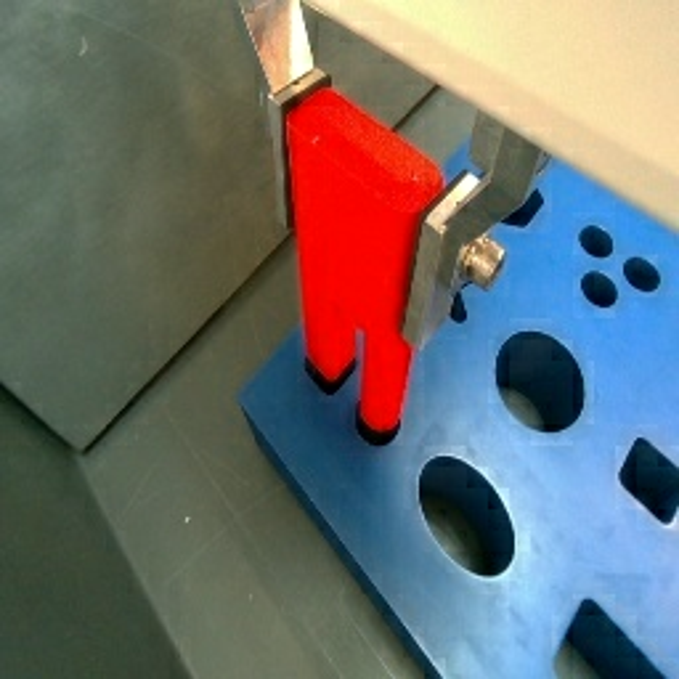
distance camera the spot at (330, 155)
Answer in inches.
4.8 inches
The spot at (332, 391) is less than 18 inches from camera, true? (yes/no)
yes
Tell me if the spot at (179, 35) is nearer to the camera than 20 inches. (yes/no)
yes
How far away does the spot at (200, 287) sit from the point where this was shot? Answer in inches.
11.3 inches
